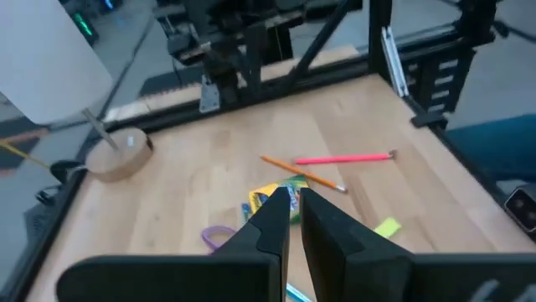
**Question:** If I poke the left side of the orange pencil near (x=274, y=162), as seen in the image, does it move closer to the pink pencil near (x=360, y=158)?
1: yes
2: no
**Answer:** 1

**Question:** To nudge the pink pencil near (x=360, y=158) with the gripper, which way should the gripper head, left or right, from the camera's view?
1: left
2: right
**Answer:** 2

